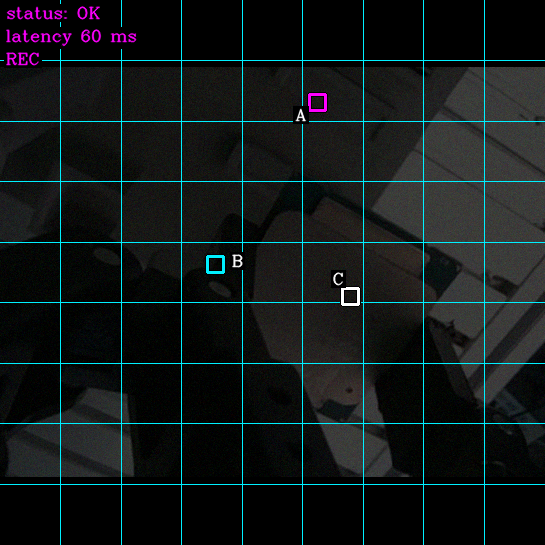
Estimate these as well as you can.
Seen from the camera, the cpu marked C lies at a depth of 14.1 centimeters.
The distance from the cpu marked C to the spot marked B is 3.2 centimeters.
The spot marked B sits 12.9 centimeters from the camera.
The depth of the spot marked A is 29.1 centimeters.
